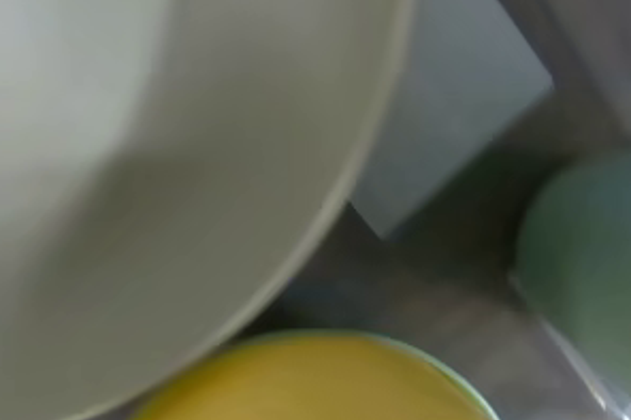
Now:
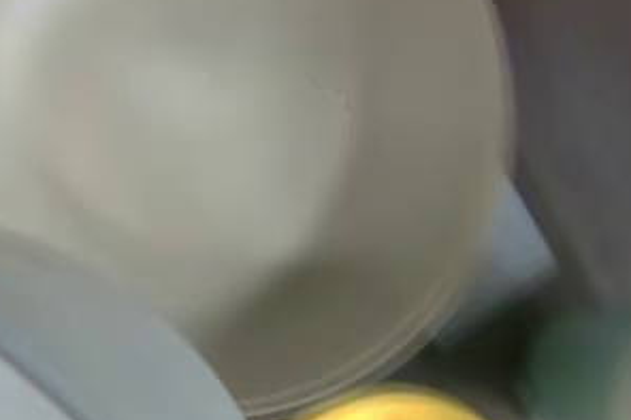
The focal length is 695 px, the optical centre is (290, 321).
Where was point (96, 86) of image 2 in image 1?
out of view
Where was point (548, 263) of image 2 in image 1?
[549, 93]
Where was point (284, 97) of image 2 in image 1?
out of view
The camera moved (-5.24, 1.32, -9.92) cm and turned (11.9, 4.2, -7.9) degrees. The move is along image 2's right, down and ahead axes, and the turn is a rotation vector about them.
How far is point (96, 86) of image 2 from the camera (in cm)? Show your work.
In image 1: out of view, so can't triangulate
Depth by eye ≈ 25.7 cm
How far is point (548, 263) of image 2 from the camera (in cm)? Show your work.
In image 1: (549, 93)
Lens distortion: small
With the camera's turn undone = (549, 93) rotated by (-11.9, -4.2, 7.9) degrees = (501, 279)
Parallax in x = 501 − 548 = -47 px
Pixels from centre = 501 − 290 = 211 px
Depth = (focal length × move right − pixels from centre × move ahead) ÷ parallax = (695 × (-5.24) − 211 × (-9.92)) ÷ (-47) = (-3641.8 − (-2093.12)) ÷ (-47) = -1548.68 ÷ (-47) = 33.0 cm
